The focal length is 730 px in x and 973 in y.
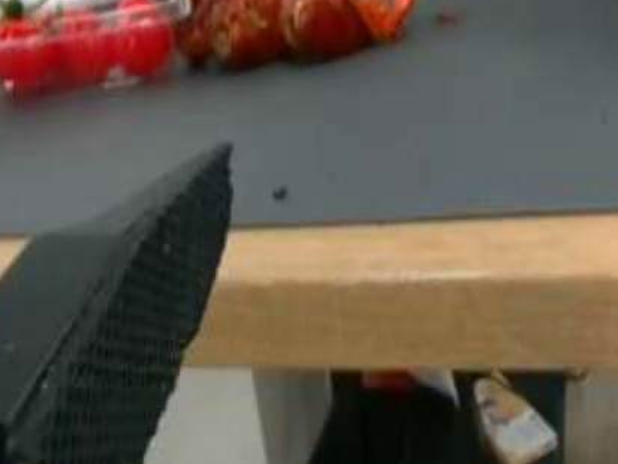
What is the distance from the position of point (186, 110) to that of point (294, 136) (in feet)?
0.26

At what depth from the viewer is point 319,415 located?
1.35 meters

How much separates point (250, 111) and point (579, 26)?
172 millimetres

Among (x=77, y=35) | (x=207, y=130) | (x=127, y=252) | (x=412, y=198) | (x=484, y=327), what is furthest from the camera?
(x=77, y=35)

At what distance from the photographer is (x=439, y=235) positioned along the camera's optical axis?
0.20m

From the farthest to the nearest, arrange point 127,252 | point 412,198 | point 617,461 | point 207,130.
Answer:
point 617,461, point 207,130, point 412,198, point 127,252

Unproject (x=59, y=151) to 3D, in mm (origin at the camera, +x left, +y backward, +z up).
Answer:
(102, -332, 26)

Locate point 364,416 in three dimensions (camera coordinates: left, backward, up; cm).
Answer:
(-10.6, -137.2, -25.3)

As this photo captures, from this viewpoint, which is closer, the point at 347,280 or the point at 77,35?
the point at 347,280

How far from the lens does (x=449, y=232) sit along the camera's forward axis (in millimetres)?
202

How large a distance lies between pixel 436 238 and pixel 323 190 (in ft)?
0.17

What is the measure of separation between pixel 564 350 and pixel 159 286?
0.368 feet

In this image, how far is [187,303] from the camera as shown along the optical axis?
110 millimetres

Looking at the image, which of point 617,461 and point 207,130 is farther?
point 617,461

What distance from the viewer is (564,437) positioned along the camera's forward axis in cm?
131.7

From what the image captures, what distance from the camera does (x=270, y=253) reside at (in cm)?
21.7

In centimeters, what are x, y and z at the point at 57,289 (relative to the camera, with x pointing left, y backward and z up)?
(2.8, -9.2, -0.5)

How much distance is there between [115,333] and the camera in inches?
3.61

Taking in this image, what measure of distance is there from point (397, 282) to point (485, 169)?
5.7 cm

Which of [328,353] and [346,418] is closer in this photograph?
[328,353]

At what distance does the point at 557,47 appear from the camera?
332mm

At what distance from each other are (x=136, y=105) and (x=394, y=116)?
143mm

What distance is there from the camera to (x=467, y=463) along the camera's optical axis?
1226 millimetres
